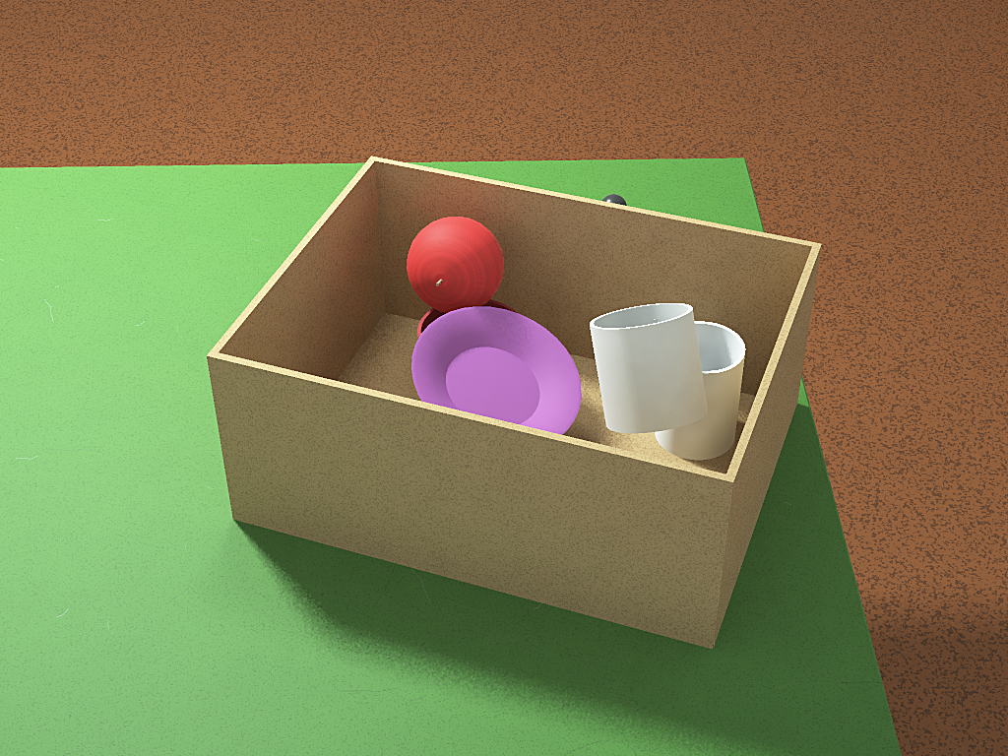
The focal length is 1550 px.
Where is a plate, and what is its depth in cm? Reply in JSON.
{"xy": [497, 368], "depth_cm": 127.6}
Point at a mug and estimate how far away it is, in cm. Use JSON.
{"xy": [649, 368], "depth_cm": 115.2}
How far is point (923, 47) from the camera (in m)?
3.19
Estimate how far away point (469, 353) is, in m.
1.28
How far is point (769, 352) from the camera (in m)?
1.34
